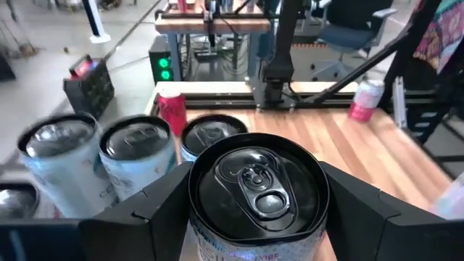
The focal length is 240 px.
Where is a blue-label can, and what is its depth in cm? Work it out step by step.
Position in the image: (138, 143)
Edge pixels: (105, 168), (172, 136)
Span in the image = √((172 - 105)² + (168 - 136)²) = 74 px
Physical span ≈ 5.3 cm
Distance = focal length × physical span / span in the image = 240 × 5.3 / 74 = 17.2 cm
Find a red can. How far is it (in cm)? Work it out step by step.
Position in the image: (171, 98)
Edge pixels: (160, 113), (185, 110)
Span in the image = √((185 - 160)² + (113 - 110)²) = 25 px
Physical span ≈ 6.6 cm
Distance = focal length × physical span / span in the image = 240 × 6.6 / 25 = 63.4 cm
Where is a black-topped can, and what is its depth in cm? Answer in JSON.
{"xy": [213, 127], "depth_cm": 19.5}
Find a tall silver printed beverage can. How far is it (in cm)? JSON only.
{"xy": [59, 142], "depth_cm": 17.6}
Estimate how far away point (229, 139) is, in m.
0.110
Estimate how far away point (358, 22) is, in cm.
235.4
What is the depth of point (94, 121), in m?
0.197
